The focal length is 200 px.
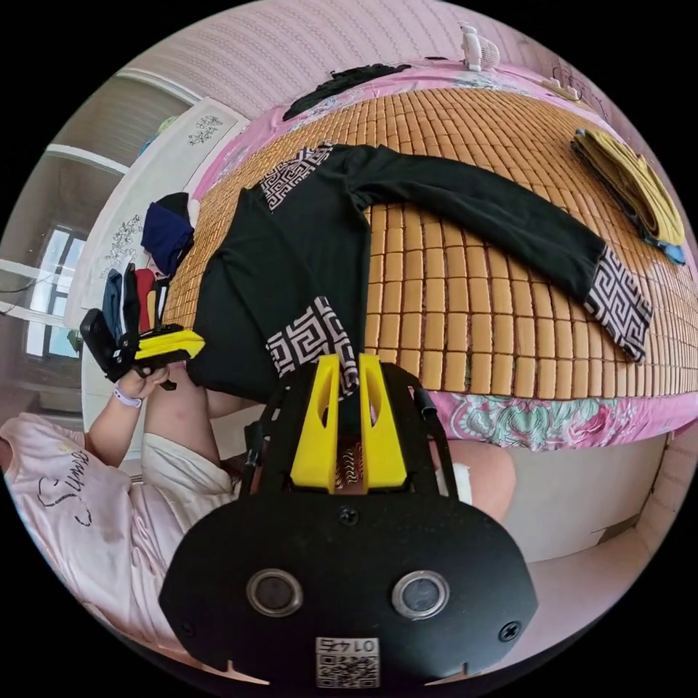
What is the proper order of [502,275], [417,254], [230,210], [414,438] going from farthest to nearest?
[230,210] → [417,254] → [502,275] → [414,438]

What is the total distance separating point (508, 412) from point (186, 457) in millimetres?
595

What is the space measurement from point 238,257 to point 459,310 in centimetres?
46.4

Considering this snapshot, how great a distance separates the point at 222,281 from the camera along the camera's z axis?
41.6 cm

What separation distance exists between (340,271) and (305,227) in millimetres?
140

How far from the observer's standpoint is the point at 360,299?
0.27 metres

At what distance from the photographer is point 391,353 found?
244 millimetres

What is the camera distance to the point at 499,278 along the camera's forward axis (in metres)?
0.20

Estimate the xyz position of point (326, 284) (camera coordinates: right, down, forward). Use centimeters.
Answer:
(-3.6, -10.7, 29.1)

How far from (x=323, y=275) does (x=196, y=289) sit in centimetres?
51.0

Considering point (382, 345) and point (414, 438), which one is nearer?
point (414, 438)

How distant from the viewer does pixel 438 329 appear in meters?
0.22

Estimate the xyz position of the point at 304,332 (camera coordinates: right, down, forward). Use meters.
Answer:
(-0.066, -0.034, 0.289)

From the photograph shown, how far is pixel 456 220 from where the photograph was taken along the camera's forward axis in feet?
0.71

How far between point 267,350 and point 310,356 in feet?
0.29

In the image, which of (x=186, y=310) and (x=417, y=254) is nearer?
(x=417, y=254)

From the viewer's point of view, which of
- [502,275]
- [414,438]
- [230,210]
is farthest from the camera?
[230,210]

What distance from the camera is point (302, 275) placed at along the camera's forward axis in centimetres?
31.1

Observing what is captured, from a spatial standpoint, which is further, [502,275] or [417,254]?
[417,254]

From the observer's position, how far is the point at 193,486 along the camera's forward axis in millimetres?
295

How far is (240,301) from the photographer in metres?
0.38

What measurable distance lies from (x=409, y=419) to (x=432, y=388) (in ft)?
0.52

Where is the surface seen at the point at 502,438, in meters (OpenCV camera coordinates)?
(0.188, 0.101, 0.198)
